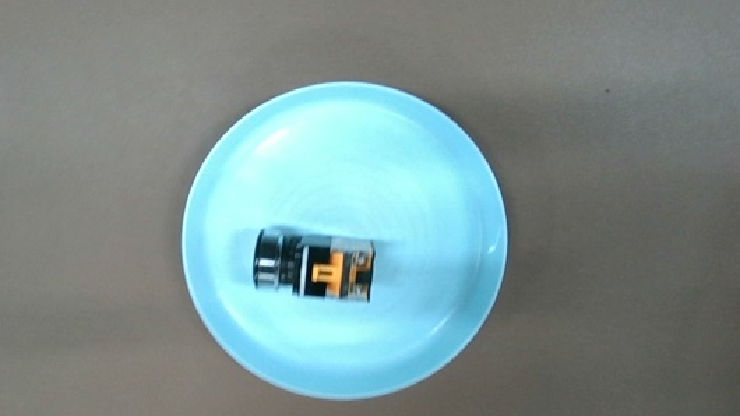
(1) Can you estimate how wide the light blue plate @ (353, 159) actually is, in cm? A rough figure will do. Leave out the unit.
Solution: 19
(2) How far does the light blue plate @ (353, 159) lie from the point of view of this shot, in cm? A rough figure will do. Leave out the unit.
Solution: 31
